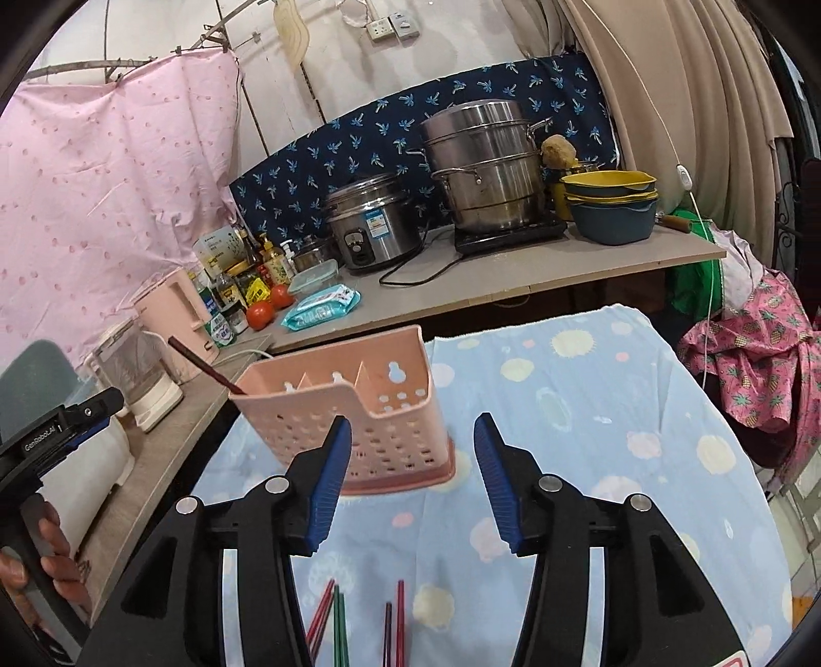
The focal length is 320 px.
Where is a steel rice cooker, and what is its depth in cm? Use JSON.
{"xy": [372, 223], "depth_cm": 79.9}
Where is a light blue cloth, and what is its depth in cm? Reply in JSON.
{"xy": [591, 390], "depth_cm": 32.1}
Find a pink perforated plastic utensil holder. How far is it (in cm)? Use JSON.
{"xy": [374, 380], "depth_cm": 30.0}
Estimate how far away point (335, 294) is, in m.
0.71
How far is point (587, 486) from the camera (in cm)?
22.9
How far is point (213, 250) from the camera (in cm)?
96.4
